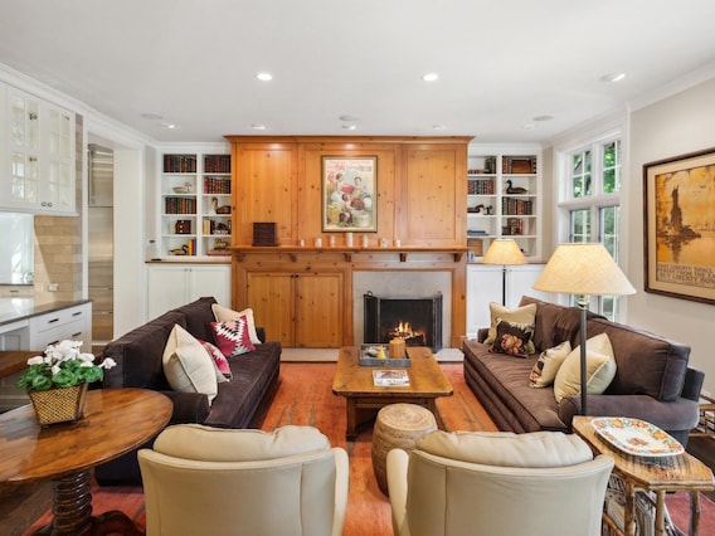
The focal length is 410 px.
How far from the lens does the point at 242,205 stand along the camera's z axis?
536cm

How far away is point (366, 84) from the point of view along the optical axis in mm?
3523

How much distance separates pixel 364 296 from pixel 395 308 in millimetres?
447

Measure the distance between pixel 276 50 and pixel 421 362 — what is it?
8.87ft

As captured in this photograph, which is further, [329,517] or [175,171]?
[175,171]

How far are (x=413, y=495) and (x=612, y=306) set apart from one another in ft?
14.4

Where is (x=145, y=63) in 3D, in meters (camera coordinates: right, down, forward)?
(-1.63, -1.57, 3.09)

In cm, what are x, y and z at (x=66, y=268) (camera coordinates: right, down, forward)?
(-283, 1, 391)

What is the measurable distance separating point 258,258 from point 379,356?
2.55 metres

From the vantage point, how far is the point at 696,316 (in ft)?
10.9

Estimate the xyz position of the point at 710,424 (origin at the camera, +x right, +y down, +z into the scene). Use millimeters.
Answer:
(2698, 1199, 3144)

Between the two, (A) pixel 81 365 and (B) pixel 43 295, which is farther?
(B) pixel 43 295

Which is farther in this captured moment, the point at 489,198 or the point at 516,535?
the point at 489,198

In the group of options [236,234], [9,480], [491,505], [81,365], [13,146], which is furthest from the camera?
[236,234]

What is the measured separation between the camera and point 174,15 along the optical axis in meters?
2.44

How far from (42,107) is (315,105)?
95.2 inches

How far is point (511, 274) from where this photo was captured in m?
5.61

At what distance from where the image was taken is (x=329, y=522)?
1269 millimetres

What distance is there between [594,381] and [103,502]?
9.62 feet

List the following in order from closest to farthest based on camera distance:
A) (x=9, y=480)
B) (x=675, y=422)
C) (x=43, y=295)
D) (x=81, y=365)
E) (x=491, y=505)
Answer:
1. (x=491, y=505)
2. (x=9, y=480)
3. (x=81, y=365)
4. (x=675, y=422)
5. (x=43, y=295)

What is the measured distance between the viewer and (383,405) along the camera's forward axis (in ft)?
9.73

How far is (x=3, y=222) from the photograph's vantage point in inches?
162

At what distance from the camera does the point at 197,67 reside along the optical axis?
3166mm
